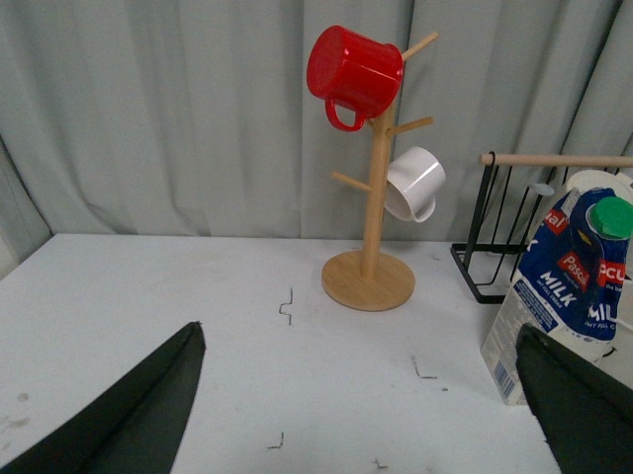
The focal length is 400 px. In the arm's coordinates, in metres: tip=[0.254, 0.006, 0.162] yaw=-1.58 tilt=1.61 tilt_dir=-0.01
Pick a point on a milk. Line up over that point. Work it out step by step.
Milk: at (565, 296)
Going straight down, the gripper lands: below the image
Gap right in the image ≈ 0.208 m
Gap up in the image ≈ 0.194 m
Image right, in the arm's axes = (cos(yaw), sin(yaw)) = (cos(-1.58), sin(-1.58)) = (-0.009, -1.000)
Image up, in the arm's axes = (-sin(yaw), cos(yaw)) = (1.000, -0.009)
Move = gap right × image right + gap up × image up = 0.208 × (-0.009, -1.000) + 0.194 × (1.000, -0.009) = (0.192, -0.210) m
Target = tip + move = (0.254, 0.006) + (0.192, -0.210) = (0.446, -0.204) m
Distance to move = √(0.192² + (-0.210)²) = 0.285 m
Lined up before moving (within 0.02 m)? 0.285 ≥ 0.02, so no
